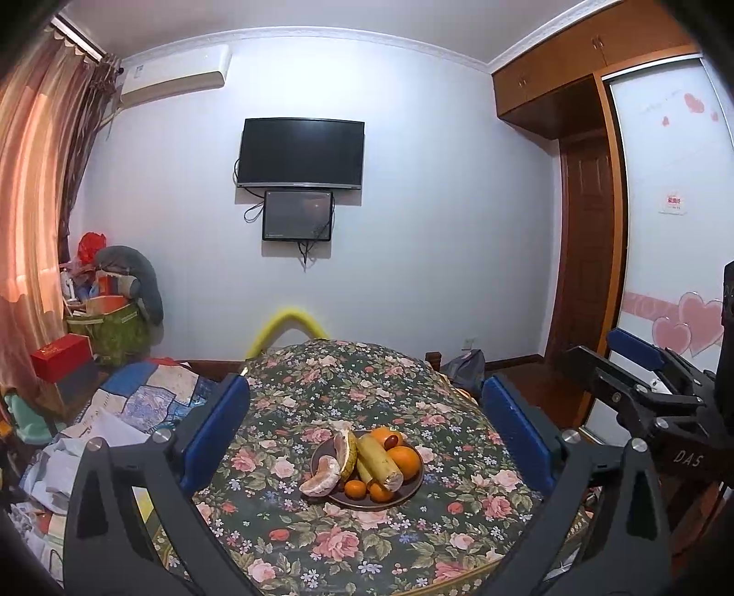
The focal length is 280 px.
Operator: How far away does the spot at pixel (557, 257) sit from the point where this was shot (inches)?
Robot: 79.1 inches
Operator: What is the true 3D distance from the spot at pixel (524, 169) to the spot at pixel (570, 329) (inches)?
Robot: 52.9 inches
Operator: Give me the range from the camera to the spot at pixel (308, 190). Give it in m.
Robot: 1.499 metres
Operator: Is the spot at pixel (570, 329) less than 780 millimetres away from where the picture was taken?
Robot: no
